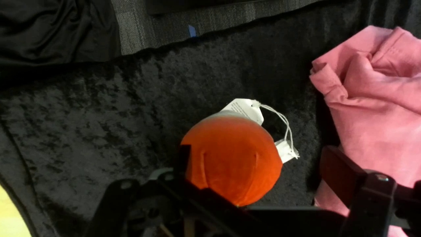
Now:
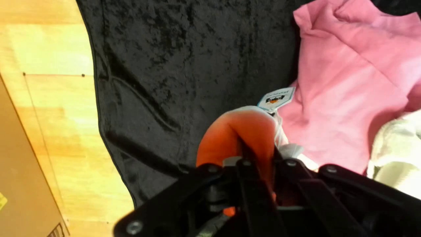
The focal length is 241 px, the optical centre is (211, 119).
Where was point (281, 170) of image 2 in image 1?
on the gripper
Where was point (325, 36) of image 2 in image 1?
[380, 108]
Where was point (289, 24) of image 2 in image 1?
[301, 89]
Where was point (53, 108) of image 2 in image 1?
out of view
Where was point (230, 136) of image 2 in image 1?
moved
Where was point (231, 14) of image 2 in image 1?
[216, 98]
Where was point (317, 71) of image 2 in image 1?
[387, 162]
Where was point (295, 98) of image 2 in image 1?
hidden
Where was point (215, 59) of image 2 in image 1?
hidden
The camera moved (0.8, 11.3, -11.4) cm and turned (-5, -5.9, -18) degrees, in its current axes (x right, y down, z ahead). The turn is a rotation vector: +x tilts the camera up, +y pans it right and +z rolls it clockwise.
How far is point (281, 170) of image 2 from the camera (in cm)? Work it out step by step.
Same point in image 1: it moves with the camera, so can't triangulate
Depth ≈ 12.4 cm
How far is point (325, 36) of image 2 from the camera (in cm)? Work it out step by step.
Same point in image 1: (380, 108)
Lens distortion: small
Without the rotation = (380, 108) rotated by (5, 5.9, 18) degrees = (417, 147)
Parallax in y = 147 - 36 = 111 px
Pixels from centre = 147 - 119 = 28 px
Depth = (focal length * move down - pixels from centre * move ahead) / parallax = (241 * 11.3 - 28 * (-11.4)) / 111 = (2723.3 - (-319.2)) / 111 = 3042.5 / 111 = 27.4 cm
